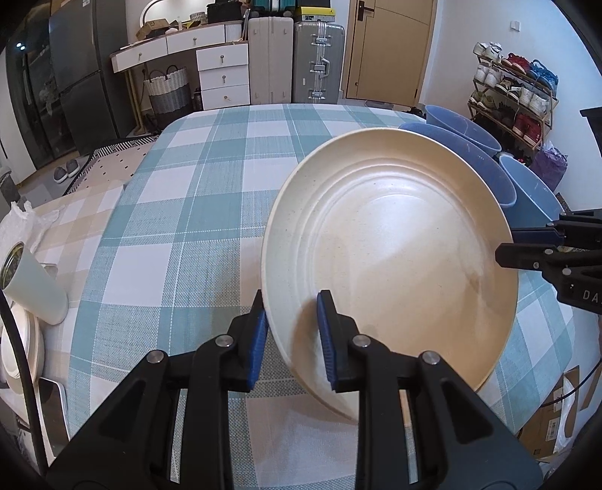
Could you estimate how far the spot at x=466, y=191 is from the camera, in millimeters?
About 184 mm.

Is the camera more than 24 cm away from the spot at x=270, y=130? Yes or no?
yes

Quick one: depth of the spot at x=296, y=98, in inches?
It's about 69.5 in away.

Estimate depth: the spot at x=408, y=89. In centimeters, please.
Looks like 228.3 cm.

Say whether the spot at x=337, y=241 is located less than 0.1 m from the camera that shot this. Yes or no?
no

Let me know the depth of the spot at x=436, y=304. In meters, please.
Depth: 0.158 m.

